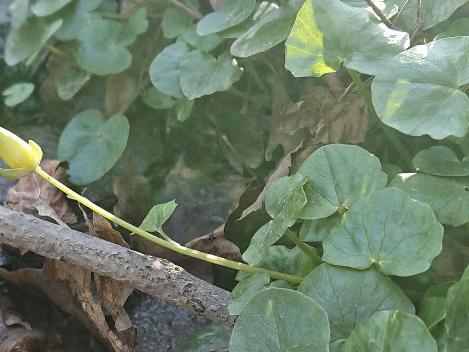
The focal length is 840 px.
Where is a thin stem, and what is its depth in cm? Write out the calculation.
Position in the image: (162, 241)
Edges: (36, 170), (299, 283)
Size in pixels = sqrt((299 - 36)^2 + (283 - 170)^2) = 286 px
Real size ≈ 5.8 cm
Distance from the camera = focal length * real size / size in pixels = 840 * 5.8 / 286 = 17.0 cm
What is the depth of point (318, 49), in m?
0.176
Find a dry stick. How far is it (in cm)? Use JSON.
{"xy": [55, 247], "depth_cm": 19.8}
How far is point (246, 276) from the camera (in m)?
0.175
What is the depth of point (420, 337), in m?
0.142
